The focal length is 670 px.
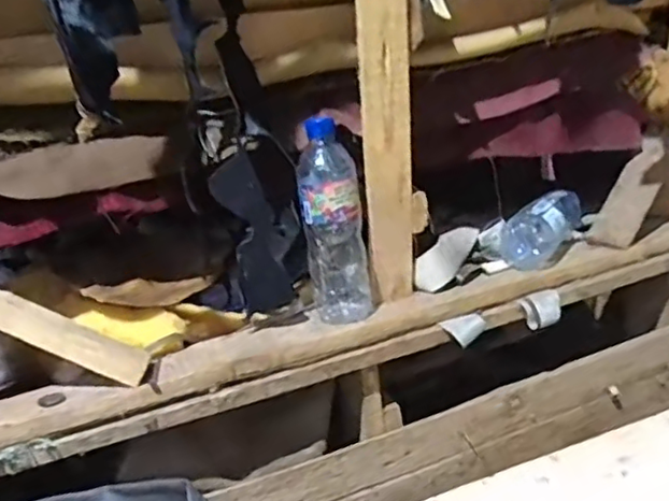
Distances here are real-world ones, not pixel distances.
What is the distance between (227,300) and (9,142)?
30.0 centimetres

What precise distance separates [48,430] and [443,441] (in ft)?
1.445

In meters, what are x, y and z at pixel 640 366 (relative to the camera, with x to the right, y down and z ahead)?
(0.415, 0.157, 0.906)

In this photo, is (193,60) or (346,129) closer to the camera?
(193,60)

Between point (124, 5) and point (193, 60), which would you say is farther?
point (193, 60)

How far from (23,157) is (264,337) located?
1.011 feet

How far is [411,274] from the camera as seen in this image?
0.795m

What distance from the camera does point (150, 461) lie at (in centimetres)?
69.7

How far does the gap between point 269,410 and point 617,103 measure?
0.614 metres

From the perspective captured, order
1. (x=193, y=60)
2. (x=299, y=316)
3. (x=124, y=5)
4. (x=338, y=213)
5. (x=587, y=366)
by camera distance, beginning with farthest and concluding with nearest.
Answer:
(x=587, y=366) → (x=299, y=316) → (x=338, y=213) → (x=193, y=60) → (x=124, y=5)

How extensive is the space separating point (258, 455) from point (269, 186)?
0.304 m

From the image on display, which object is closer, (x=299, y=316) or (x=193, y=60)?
(x=193, y=60)

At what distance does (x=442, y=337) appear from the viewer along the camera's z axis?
30.26 inches

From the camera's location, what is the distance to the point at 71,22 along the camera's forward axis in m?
0.545

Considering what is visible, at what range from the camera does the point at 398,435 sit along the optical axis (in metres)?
0.788

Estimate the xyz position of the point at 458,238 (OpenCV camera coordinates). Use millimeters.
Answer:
(151, -15, 813)

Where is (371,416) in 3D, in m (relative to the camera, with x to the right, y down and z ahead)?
(0.044, 0.196, 0.790)

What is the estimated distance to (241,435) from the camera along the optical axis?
0.739 metres

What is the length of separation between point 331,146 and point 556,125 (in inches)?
13.59

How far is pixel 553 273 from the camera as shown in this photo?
0.827m

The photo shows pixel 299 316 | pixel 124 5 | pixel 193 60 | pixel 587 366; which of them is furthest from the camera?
pixel 587 366

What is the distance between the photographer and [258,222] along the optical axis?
2.329ft

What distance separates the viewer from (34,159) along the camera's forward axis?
65.7 centimetres
